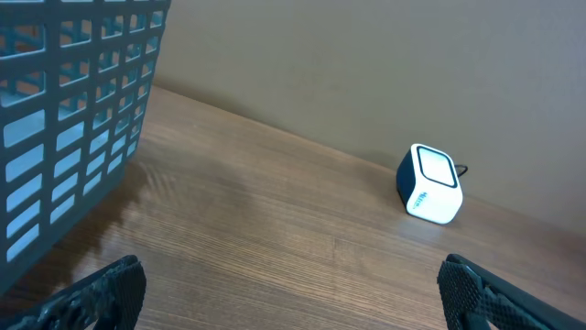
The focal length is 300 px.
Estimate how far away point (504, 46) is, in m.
0.518
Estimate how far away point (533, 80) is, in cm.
54.0
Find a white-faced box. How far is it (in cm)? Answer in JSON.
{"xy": [428, 183], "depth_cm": 49.3}
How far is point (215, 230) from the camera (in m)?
0.338
